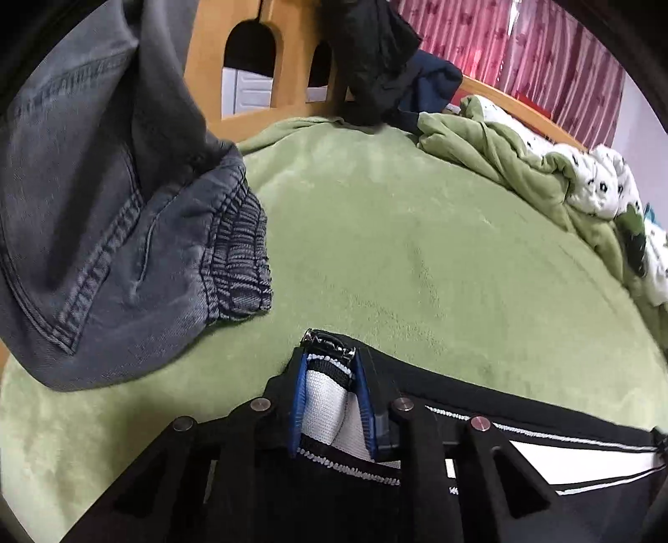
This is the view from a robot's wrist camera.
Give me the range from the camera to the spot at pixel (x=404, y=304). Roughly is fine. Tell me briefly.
Close to 182 mm.
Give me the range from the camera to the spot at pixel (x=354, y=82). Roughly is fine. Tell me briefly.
Close to 412 mm.
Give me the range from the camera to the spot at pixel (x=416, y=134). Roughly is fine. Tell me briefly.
Close to 573 mm.
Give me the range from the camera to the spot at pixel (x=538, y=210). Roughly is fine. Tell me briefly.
Close to 437 mm.
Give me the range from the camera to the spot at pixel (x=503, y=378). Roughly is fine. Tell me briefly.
Close to 148 mm.
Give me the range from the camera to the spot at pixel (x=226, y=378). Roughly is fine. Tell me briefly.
Close to 123 mm.
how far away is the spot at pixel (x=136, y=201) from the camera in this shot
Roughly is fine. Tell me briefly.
Its depth is about 164 mm.
